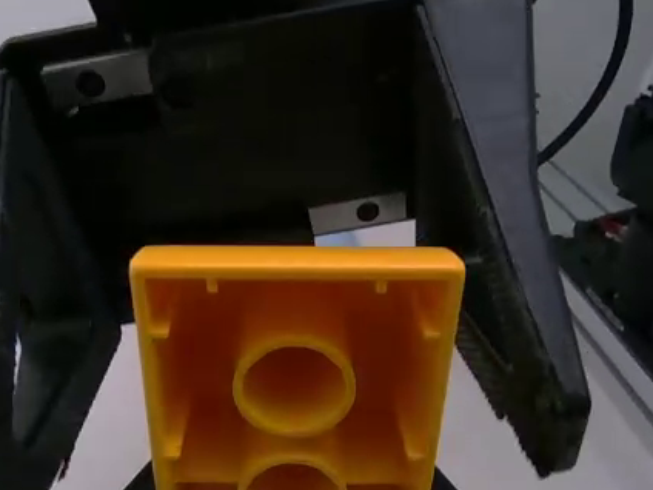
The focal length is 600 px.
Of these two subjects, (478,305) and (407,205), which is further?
(407,205)

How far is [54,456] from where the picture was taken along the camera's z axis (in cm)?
9.1

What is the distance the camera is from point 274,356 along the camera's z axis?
6.6 cm

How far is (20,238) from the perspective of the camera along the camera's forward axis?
0.316 feet

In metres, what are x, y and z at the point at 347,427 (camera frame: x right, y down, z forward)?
(0.002, 0.020, 0.067)

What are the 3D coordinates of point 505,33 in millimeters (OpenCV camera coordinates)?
(30, -36, 104)

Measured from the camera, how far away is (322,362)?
0.065m

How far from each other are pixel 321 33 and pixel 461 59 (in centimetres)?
2.9

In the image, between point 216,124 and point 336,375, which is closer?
point 336,375

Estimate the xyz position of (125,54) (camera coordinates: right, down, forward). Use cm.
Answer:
(-4.1, -3.9, 12.0)

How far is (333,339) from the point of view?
0.198ft

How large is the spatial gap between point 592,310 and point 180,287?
19.52 inches

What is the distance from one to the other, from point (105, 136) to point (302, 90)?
43 mm

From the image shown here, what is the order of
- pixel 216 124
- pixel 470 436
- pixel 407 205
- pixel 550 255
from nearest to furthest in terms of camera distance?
pixel 550 255, pixel 216 124, pixel 407 205, pixel 470 436

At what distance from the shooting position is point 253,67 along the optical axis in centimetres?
11.9

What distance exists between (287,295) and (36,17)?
36.52 inches

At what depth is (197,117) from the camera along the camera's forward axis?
12.5 centimetres

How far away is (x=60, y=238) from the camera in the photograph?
11.6 centimetres

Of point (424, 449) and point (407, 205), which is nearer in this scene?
point (424, 449)

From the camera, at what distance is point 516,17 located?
10.6 centimetres

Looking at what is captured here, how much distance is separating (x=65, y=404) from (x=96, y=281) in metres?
0.039

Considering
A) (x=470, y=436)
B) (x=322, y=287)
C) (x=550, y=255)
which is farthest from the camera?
(x=470, y=436)
